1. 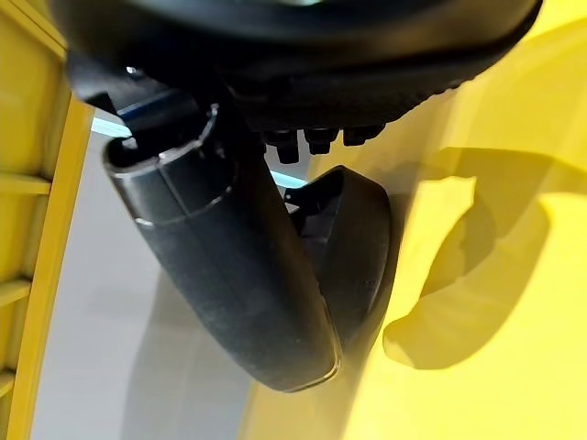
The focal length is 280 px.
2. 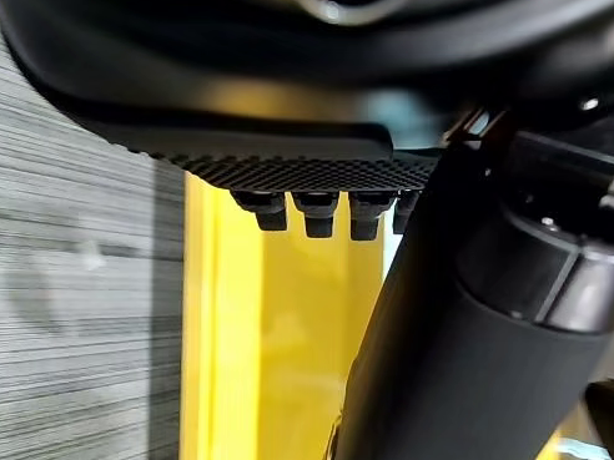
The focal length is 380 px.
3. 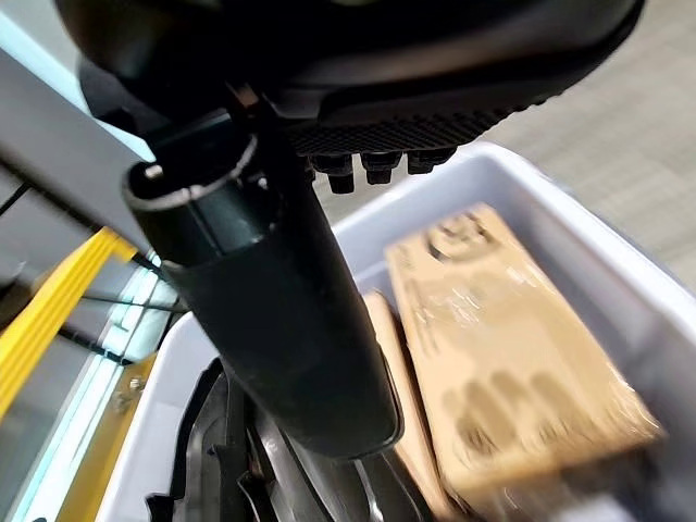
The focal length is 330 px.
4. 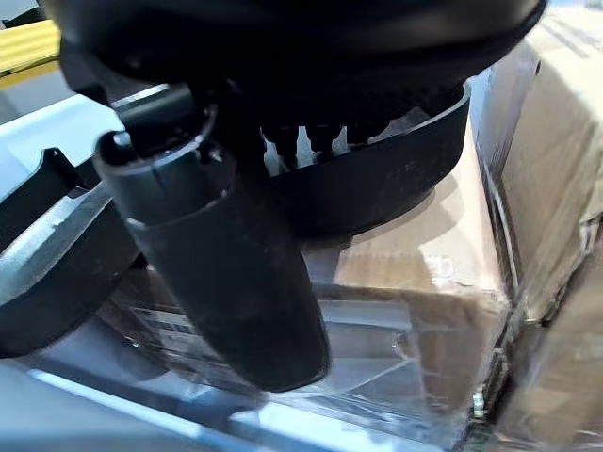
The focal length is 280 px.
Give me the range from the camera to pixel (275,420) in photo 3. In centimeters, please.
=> It's 7.9 cm away.
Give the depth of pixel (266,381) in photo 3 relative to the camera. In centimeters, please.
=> 7.0 cm from the camera.
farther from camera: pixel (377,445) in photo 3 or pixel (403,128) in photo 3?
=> The more distant is pixel (377,445) in photo 3.
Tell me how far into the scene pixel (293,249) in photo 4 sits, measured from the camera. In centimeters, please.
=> Approximately 7.3 cm.
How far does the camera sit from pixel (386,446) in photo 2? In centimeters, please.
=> Close to 8.6 cm.
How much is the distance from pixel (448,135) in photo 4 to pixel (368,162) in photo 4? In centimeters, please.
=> Roughly 2.6 cm.
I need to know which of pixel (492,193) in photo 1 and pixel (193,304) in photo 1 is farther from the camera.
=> That's pixel (492,193) in photo 1.
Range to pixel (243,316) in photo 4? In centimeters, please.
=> I'd say 7.0 cm.
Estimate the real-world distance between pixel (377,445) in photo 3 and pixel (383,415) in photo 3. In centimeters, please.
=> Estimated: 0.9 cm.
